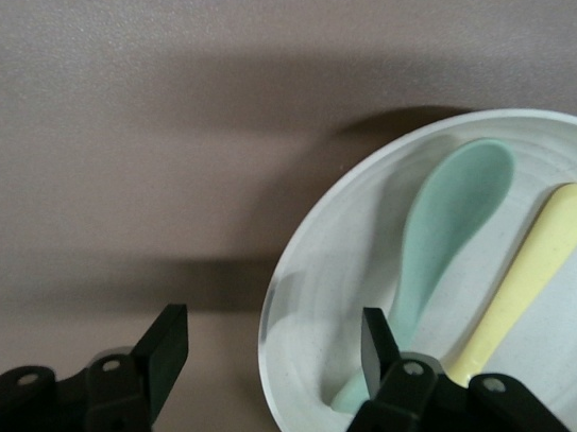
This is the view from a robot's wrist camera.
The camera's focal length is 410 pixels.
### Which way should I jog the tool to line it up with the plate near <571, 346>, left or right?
right

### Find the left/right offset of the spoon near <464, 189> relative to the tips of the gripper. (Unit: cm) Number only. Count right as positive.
+7.9

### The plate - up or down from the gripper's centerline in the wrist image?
down

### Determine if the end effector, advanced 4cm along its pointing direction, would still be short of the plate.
Yes.

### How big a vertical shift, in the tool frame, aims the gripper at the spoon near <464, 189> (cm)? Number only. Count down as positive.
-5.9

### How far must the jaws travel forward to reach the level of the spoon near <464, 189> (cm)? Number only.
1.3

